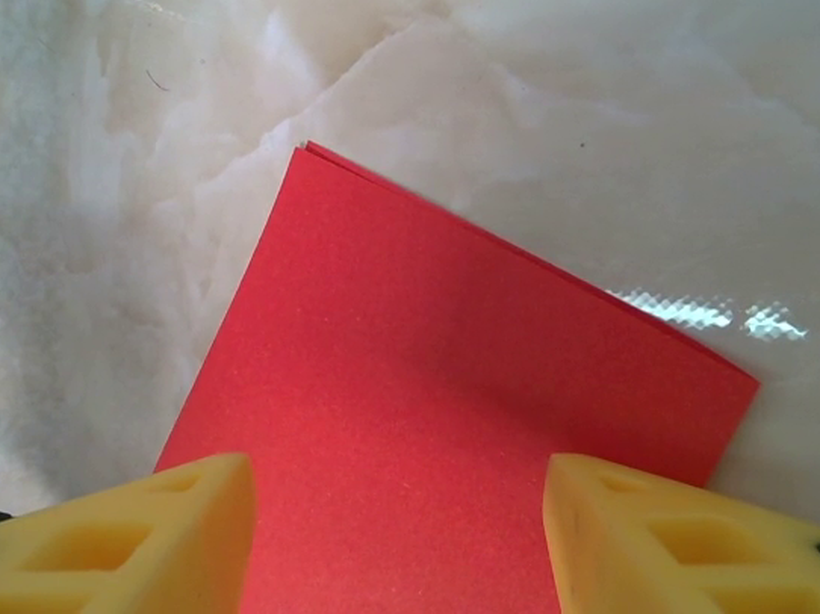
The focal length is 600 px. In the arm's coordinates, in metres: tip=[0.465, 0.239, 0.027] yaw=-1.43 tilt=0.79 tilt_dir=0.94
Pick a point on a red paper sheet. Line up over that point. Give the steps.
Red paper sheet: pixel (403, 365)
Going straight down, the gripper lands at: (445, 463)
Error right in the image ≈ -0.009 m
Error up in the image ≈ 0.017 m
Image right, in the arm's axes = (cos(yaw), sin(yaw)) = (cos(-1.43), sin(-1.43)) = (0.140, -0.990)
Image up, in the arm's axes = (-sin(yaw), cos(yaw)) = (0.990, 0.140)
Move = error right · image right + error up · image up = -0.009 · (0.140, -0.990) + 0.017 · (0.990, 0.140) = (0.016, 0.011) m
New position = tip + move = (0.465, 0.239) + (0.016, 0.011) = (0.481, 0.250) m
Length of the move = √(0.016² + 0.011²) = 0.019 m
Lined up before moving (within 0.02 m)? 0.019 < 0.02, so yes
